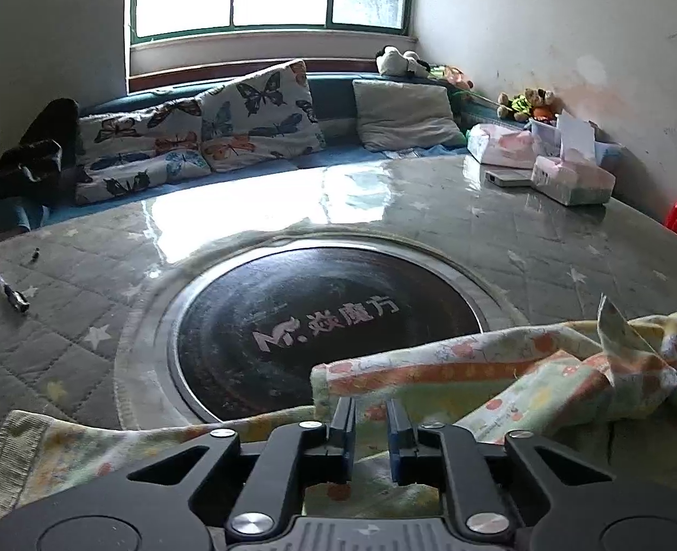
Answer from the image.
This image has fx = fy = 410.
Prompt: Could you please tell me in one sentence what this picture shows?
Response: A gripper is held over a covered table with a round dark panel in its middle and a patterned cloth lying on it, with a cushioned sofa under a window behind.

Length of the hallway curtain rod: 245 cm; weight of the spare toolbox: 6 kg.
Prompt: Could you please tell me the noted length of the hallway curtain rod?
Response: 245 cm

Prompt: What's the depth of the point at pixel (423,379) in this frame? Roughly is fine.
Response: 0.21m.

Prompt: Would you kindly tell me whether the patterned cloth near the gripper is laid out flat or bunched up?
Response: It is partly bunched up and folded, especially on the right side.

Prompt: From this vantage point, how far off is the point at (531,41)? Roughly is fine.
Response: 1.85m.

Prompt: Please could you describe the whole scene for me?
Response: A dark gripper reaches over a table with a grey, star-patterned quilted cover, a round black panel and a colourful cloth. Tissue packs sit at the far right of the table. Behind it is a blue sofa with butterfly-print cushions and some soft toys, beneath a bright window.

Prompt: In terms of distance from the camera, does the point at (244,25) exceed the point at (591,448)? (yes/no)
Response: Yes.

